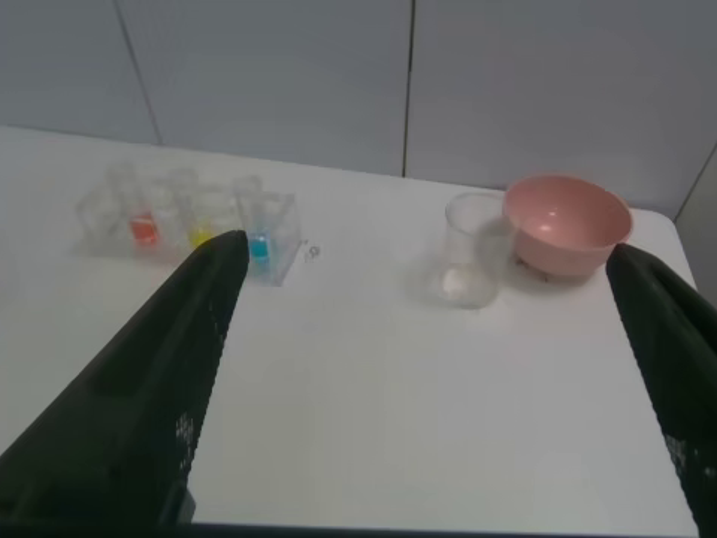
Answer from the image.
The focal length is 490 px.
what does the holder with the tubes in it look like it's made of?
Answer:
clear plastic
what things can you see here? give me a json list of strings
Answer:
["pink bowl", "clear cup or beaker", "clear rack", "tube with red bottom", "tube with yellow bottom", "tube with blue bottom", "white table", "grey panels", "dark gripper fingers"]
Camera-to-rack at (188,220) range (centimetres)? Answer in JSON.
Answer:
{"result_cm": 61.1}
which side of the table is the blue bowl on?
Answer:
the right, but it's pink
Using depth, how far is the rack at (188,220) from the spot at (220,51) (centimetres)? Answer in JSON.
Answer:
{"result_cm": 24.1}
What depth does the camera see the spot at (112,465) at (centimetres)? Answer in JSON.
Answer:
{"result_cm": 6.6}
